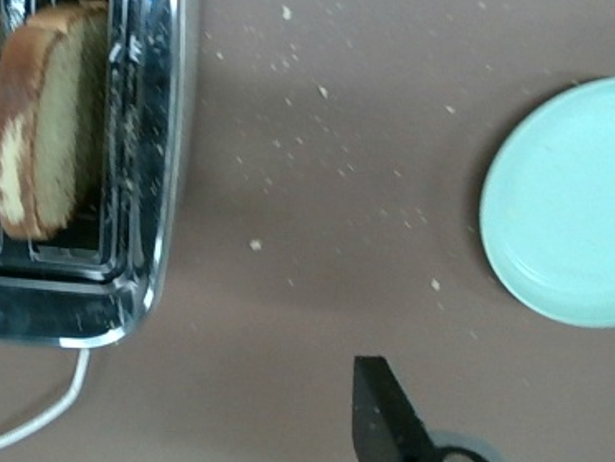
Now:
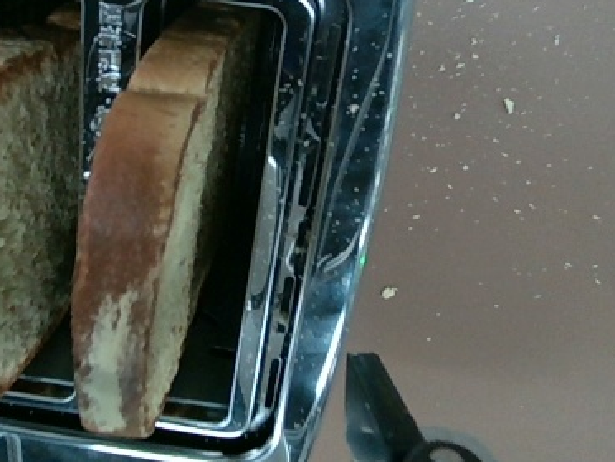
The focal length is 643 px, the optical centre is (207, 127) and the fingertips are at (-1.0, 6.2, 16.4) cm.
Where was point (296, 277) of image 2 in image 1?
[133, 154]
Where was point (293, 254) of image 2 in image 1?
[130, 138]
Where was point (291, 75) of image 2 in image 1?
[118, 25]
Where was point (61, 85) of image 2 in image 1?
out of view
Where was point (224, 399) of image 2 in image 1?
[96, 245]
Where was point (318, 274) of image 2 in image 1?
[143, 145]
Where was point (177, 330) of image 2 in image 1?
[62, 188]
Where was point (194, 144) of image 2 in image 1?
[60, 54]
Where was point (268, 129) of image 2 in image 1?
[107, 58]
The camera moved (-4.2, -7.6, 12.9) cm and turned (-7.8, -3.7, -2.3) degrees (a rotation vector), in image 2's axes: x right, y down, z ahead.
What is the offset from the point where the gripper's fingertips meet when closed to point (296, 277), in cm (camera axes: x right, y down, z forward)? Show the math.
Same point in image 1: (133, 154)
Lens distortion: small
With the camera's turn undone = (133, 154) rotated by (7.8, 3.7, 2.3) degrees = (175, 64)
Shift in y = 64 - 277 = -213 px
Pixels from centre = 64 - 127 = -63 px
Depth = (focal length × move down - pixels from centre × move ahead) / shift = (643 × (-7.6) - (-63) × 12.9) / (-213) = (-4886.8 - (-812.7)) / (-213) = -4074.1 / (-213) = 19.1 cm
Right of the camera = (x - centre x) × depth / focal length = (296 - 207) × 19.1 / 643 = 2.6 cm
Down from the camera = (y - centre y) × depth / focal length = (277 - 127) × 19.1 / 643 = 4.5 cm
Offset = (right, down, depth) - fingertips = (2.6, 4.5, 19.1) - (-1.0, 6.2, 16.4) = (3.6, -1.7, 2.7) cm
Between the fingers? no
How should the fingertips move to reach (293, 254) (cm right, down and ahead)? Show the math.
Same point in image 1: (130, 138)
Lens distortion: small
With the camera's turn undone = (130, 138) rotated by (7.8, 3.7, 2.3) degrees = (173, 48)
Shift in y = 48 - 254 = -206 px
Pixels from centre = 48 - 127 = -79 px
Depth = (focal length × move down - pixels from centre × move ahead) / shift = (643 × (-7.6) - (-79) × 12.9) / (-206) = (-4886.8 - (-1019.1)) / (-206) = -3867.7 / (-206) = 18.8 cm
Right of the camera = (x - centre x) × depth / focal length = (293 - 207) × 18.8 / 643 = 2.5 cm
Down from the camera = (y - centre y) × depth / focal length = (254 - 127) × 18.8 / 643 = 3.7 cm
Offset = (right, down, depth) - fingertips = (2.5, 3.7, 18.8) - (-1.0, 6.2, 16.4) = (3.5, -2.5, 2.4) cm
Between the fingers? no
